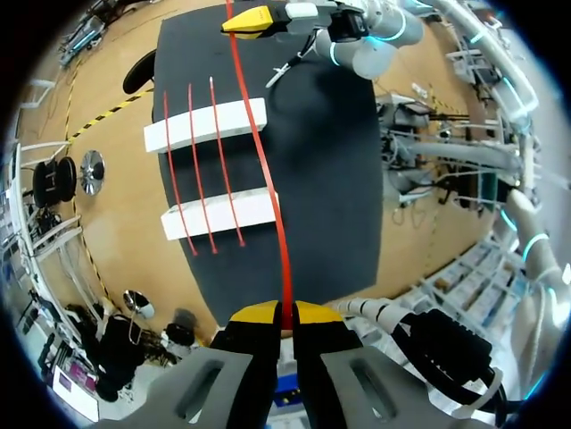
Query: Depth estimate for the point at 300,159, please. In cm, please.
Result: About 51.6 centimeters from the camera.
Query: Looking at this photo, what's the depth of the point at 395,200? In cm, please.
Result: The depth is 129.3 centimeters.
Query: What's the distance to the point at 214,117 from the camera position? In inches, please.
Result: The camera is 13.0 inches from the point at 214,117.
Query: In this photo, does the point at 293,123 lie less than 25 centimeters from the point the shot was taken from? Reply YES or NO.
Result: NO
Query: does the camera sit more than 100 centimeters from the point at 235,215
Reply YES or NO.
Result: NO
